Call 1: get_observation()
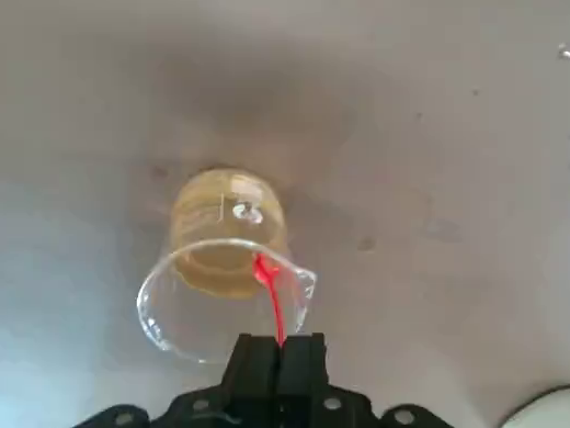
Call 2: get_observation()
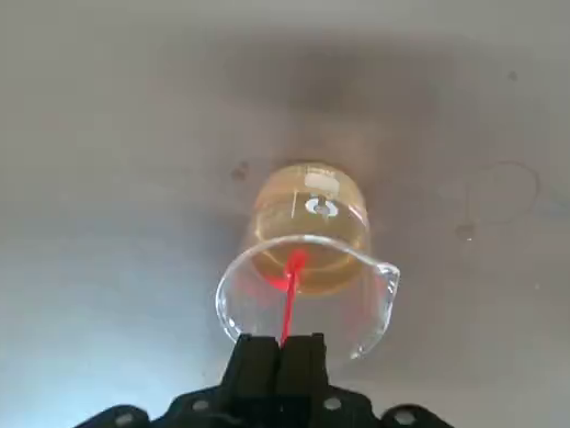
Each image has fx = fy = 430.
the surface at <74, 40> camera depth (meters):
0.24
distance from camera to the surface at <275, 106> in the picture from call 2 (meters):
0.24
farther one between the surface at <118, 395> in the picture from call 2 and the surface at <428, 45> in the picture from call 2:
surface at <118, 395> in the picture from call 2
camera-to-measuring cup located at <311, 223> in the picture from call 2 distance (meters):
0.19
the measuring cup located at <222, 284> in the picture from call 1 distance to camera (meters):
0.26
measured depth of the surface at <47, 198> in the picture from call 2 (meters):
0.29
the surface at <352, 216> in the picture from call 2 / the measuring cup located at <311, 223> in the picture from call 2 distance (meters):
0.03
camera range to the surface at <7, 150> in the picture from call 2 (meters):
0.27
